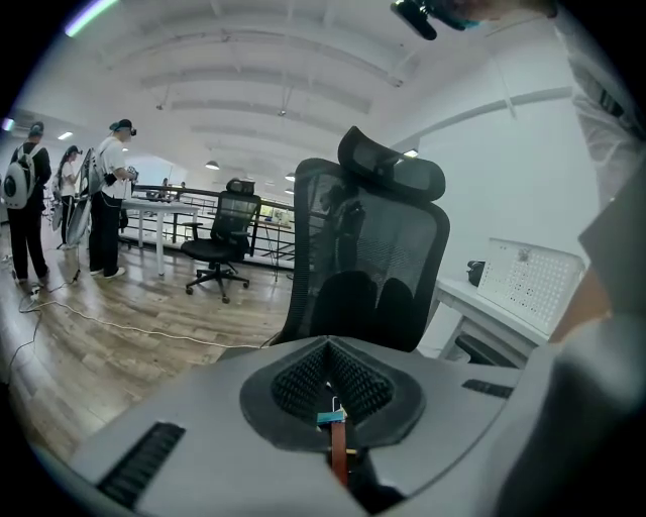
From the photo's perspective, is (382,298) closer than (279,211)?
Yes

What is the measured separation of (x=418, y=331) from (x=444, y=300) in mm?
169

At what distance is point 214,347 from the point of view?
75.7 cm

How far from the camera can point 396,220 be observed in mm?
419

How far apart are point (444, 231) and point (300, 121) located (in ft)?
15.66

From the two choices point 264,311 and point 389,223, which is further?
point 264,311

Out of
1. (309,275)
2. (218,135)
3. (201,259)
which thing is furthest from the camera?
(218,135)

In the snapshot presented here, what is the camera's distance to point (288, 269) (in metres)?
2.43

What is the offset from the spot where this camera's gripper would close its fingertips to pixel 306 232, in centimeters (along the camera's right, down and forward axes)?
(-5.6, -11.7, 24.0)

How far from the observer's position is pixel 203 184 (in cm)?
465.8

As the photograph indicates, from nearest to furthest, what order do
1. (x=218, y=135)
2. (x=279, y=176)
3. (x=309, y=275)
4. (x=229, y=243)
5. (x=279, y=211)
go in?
(x=309, y=275) < (x=229, y=243) < (x=279, y=211) < (x=218, y=135) < (x=279, y=176)

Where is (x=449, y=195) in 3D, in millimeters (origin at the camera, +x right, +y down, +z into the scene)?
(997, -528, 992)

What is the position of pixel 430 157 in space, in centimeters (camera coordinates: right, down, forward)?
(102.3, -102.1, 117.0)

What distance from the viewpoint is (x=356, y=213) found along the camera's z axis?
15.25 inches

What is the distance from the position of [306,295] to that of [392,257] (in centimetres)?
25.6

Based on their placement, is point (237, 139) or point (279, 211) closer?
point (279, 211)

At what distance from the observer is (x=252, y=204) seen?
1553mm

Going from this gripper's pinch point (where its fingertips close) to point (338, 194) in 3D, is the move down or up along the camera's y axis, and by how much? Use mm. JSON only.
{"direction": "up", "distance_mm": 222}

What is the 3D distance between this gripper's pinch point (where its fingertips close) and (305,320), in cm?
26.3

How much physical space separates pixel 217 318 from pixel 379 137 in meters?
3.14

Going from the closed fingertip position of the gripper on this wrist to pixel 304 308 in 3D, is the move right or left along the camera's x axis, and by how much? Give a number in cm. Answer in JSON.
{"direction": "left", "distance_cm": 6.1}

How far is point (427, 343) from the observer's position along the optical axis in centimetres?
100.6

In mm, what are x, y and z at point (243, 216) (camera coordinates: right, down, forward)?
(-916, -481, 1531)

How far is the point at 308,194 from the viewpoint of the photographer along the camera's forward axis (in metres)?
0.35

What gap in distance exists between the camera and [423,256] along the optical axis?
0.44 meters

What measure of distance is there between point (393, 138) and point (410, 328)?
92.23 inches

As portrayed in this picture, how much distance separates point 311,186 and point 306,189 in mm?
16
